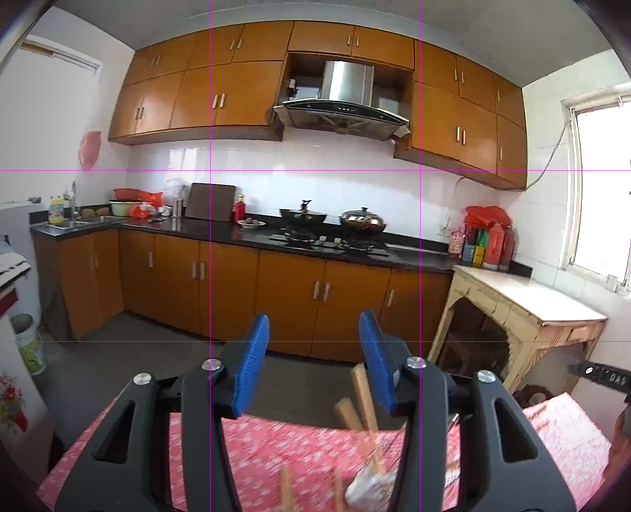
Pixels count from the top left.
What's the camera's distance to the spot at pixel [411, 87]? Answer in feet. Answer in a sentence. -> The estimated depth of the spot at pixel [411, 87] from the camera is 4.2 feet.
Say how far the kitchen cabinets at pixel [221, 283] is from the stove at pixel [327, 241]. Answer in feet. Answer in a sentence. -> A string stretched from the kitchen cabinets at pixel [221, 283] to the stove at pixel [327, 241] would measure 2.3 feet.
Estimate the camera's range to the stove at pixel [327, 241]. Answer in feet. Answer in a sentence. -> Judging by eye, the stove at pixel [327, 241] is 5.0 feet from the camera.
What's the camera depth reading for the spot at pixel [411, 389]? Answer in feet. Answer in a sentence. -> Along the camera's viewing axis, the spot at pixel [411, 389] is 0.2 feet out.
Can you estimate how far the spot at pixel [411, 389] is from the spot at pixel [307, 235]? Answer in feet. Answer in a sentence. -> The spot at pixel [307, 235] and the spot at pixel [411, 389] are 4.9 feet apart.
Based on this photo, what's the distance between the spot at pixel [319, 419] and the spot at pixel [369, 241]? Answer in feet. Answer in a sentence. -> The distance separating the spot at pixel [319, 419] and the spot at pixel [369, 241] is roughly 3.7 feet.
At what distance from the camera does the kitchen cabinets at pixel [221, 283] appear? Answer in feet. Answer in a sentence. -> Along the camera's viewing axis, the kitchen cabinets at pixel [221, 283] are 4.6 feet out.
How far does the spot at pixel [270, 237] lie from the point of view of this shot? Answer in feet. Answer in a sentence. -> Relative to the camera, the spot at pixel [270, 237] sits at a depth of 4.9 feet.
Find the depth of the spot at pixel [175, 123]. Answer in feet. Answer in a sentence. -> The depth of the spot at pixel [175, 123] is 4.5 feet.
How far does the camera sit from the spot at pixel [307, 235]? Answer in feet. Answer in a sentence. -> The depth of the spot at pixel [307, 235] is 5.1 feet.
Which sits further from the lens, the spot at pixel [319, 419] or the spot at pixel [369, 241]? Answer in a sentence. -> Seen from the camera, of the spot at pixel [369, 241] and the spot at pixel [319, 419] the further one is the spot at pixel [369, 241].
